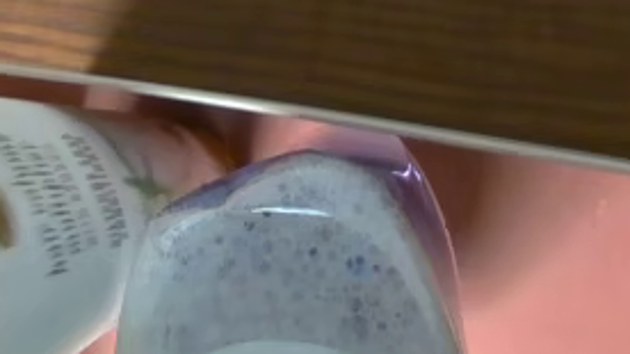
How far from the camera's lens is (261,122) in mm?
233

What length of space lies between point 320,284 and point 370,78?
0.478 ft

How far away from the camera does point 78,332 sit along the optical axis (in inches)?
5.33

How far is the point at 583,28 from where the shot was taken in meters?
0.219

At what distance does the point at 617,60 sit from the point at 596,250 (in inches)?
2.20

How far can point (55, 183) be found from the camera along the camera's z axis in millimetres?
133

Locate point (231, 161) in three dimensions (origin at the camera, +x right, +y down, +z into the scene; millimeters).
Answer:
(-26, -5, 231)

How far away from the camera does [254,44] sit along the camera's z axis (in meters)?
0.235

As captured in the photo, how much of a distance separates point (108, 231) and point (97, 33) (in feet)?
0.397

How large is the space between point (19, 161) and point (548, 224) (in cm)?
15.7

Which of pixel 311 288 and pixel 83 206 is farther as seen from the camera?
pixel 83 206

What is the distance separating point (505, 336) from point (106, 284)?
0.446 ft

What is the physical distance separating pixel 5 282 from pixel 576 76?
0.559 feet

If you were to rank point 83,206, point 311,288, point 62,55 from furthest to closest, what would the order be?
1. point 62,55
2. point 83,206
3. point 311,288

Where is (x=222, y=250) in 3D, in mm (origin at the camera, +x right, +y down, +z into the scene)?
(-12, 10, 98)

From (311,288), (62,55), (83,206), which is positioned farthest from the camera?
(62,55)

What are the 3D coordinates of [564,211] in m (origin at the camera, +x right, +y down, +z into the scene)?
(0.074, 0.010, 0.223)

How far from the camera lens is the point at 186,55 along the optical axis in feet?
0.785

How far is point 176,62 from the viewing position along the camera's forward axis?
0.787 ft

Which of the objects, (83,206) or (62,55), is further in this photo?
(62,55)

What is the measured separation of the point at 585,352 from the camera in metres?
0.226

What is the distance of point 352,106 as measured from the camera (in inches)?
9.12
